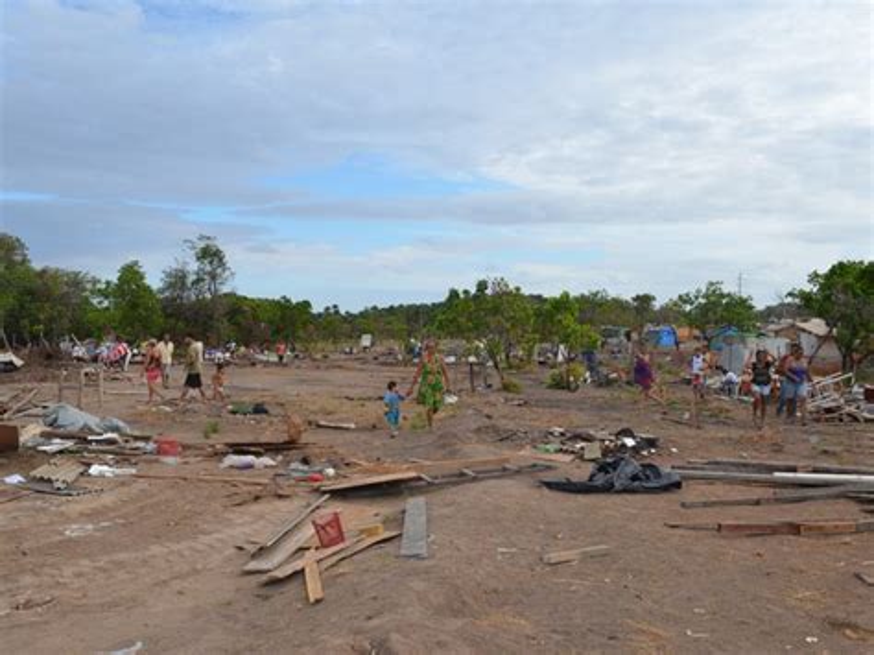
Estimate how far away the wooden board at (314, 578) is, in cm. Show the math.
Opposite edges: (310, 559), (316, 603)
True size ≈ 33.8 cm
Apparent size = sqrt((316 - 310)^2 + (603 - 559)^2) = 44 px
Focal length ≈ 870 px
Distance from the camera = focal length * true size / apparent size = 870 * 33.8 / 44 = 668.3 cm
